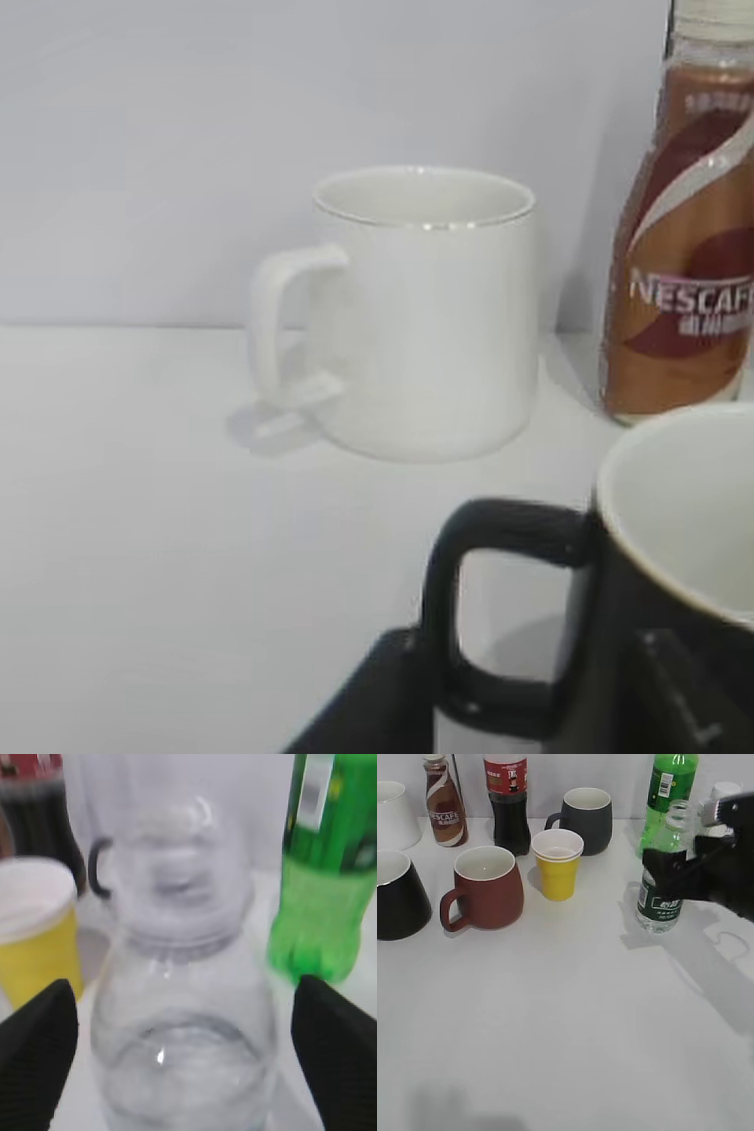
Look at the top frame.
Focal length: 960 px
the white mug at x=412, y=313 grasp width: 10.6 cm
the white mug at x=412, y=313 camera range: 32.7 cm
